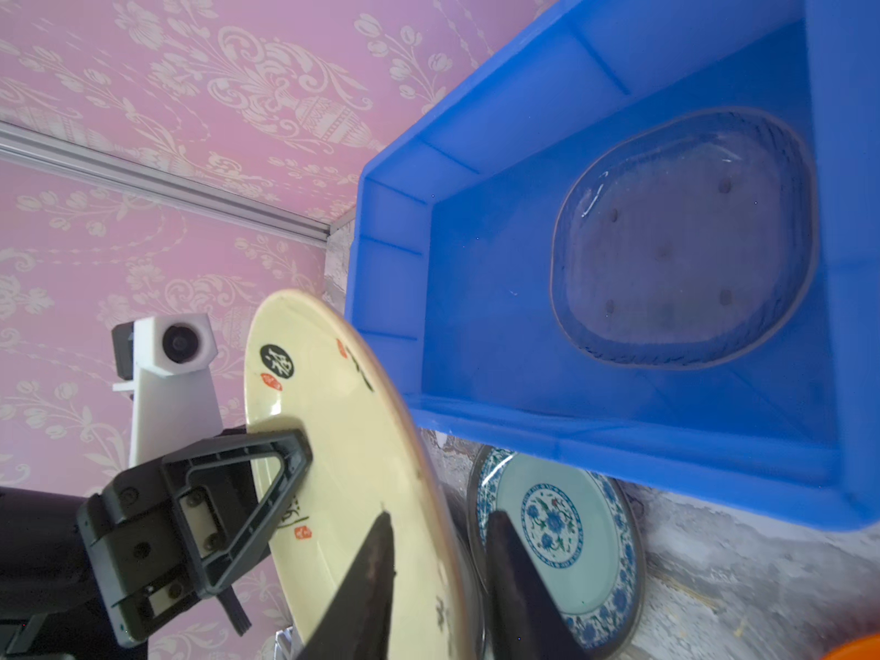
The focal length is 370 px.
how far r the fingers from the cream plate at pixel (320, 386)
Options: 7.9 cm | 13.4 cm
7.9 cm
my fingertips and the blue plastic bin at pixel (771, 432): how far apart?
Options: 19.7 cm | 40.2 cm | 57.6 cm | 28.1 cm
19.7 cm
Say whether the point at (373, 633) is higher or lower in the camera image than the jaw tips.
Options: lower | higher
lower
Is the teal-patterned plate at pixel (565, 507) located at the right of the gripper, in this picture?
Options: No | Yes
Yes
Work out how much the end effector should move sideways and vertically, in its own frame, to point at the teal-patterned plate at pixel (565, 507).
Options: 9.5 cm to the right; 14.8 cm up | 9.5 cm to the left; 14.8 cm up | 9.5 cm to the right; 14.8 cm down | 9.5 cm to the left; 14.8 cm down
9.5 cm to the right; 14.8 cm down
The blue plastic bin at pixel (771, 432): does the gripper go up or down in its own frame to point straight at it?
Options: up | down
down
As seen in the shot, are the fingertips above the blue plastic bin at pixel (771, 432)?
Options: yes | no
no
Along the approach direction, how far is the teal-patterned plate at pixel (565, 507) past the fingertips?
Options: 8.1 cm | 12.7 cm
12.7 cm
